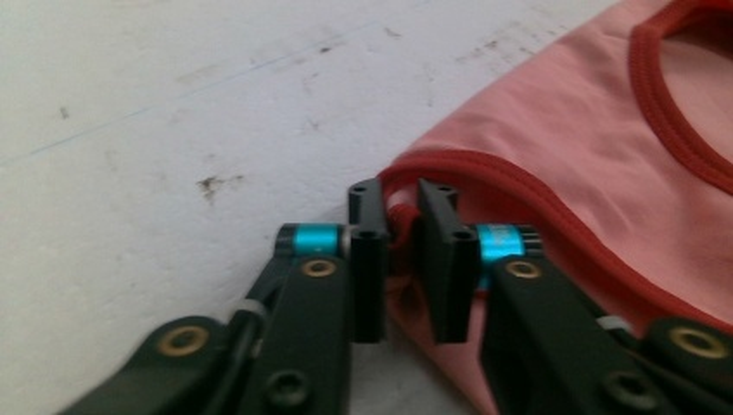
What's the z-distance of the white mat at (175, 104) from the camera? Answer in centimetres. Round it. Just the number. 13
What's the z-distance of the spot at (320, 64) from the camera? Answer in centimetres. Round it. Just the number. 15
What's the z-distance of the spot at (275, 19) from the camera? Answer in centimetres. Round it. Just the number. 16
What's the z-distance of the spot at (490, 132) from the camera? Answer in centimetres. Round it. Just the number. 12
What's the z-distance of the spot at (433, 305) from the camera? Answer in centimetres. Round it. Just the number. 9
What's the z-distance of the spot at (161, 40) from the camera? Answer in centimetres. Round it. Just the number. 15
